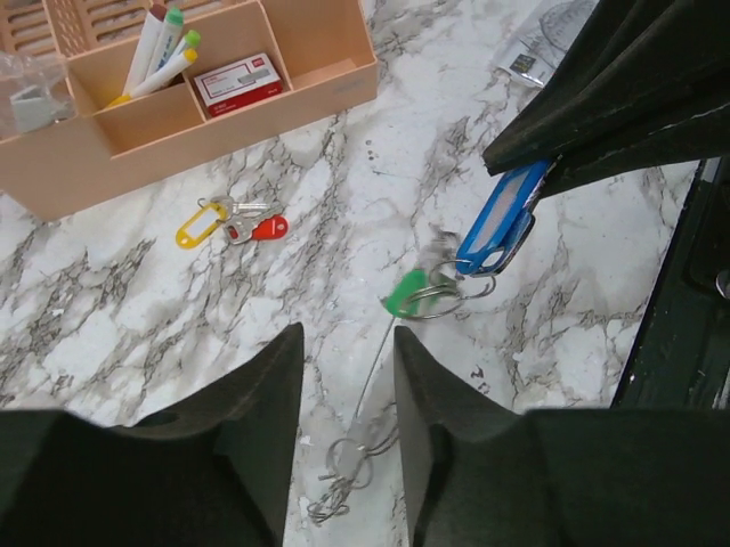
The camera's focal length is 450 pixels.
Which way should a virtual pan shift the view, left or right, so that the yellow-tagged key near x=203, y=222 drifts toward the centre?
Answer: left
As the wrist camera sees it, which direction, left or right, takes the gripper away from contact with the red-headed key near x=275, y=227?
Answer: right
